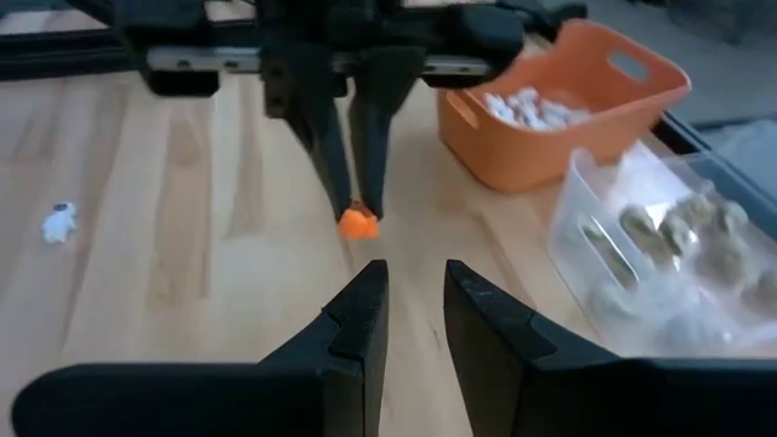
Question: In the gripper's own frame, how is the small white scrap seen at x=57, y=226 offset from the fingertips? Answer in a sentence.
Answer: Shift 0.261 metres to the left, 0.055 metres down and 0.180 metres forward.

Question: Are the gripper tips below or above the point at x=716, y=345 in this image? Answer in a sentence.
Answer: The gripper tips appear above the point at x=716, y=345 in the image.

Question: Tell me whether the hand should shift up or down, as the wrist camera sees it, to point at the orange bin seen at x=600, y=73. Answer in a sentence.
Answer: Move the hand up.

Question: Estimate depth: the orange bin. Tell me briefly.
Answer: Approximately 0.431 metres.

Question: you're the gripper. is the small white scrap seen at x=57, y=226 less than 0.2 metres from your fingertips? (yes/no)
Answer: No.

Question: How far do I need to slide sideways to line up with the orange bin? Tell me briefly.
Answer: Looks like 0.224 metres to the right.

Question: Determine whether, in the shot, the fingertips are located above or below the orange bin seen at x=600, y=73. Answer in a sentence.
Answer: In the shot, the fingertips are below the orange bin seen at x=600, y=73.

